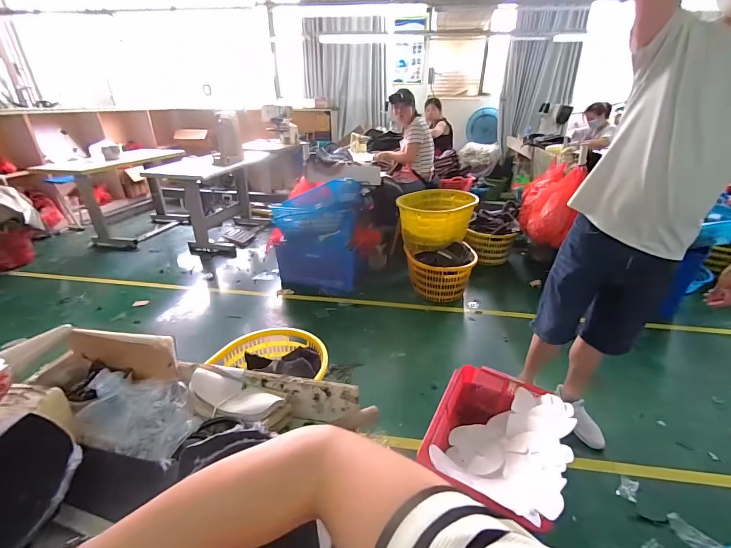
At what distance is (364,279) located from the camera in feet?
8.973

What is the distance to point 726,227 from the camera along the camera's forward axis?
201.8cm

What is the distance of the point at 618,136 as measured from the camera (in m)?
1.021

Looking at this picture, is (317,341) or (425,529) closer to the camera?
(425,529)

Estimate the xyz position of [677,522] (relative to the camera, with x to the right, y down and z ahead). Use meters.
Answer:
(1.035, 0.823, 1.117)

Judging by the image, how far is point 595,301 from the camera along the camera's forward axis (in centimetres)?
123.7

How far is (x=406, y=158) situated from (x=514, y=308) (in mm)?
1358

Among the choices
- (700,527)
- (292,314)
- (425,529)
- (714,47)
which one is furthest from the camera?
(292,314)

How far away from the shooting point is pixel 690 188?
0.948 m

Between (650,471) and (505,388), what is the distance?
0.756 meters

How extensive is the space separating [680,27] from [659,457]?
1569mm

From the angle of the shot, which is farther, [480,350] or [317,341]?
[480,350]

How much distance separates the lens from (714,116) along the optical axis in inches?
37.57

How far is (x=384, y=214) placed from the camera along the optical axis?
2616 mm

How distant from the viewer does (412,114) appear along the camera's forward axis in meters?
2.560

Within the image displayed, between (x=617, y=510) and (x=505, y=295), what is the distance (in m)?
1.324

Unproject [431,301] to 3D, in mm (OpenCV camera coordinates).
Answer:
(448, 187, 2331)

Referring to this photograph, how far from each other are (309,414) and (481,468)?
1.725 ft

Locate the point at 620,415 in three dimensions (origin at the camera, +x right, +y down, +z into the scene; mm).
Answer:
(1185, 659, 1580)

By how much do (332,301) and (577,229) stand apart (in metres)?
1.580

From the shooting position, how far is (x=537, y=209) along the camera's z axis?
7.812 ft

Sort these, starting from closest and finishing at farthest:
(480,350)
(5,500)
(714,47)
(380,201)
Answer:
(5,500), (714,47), (480,350), (380,201)

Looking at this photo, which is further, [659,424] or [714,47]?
[659,424]
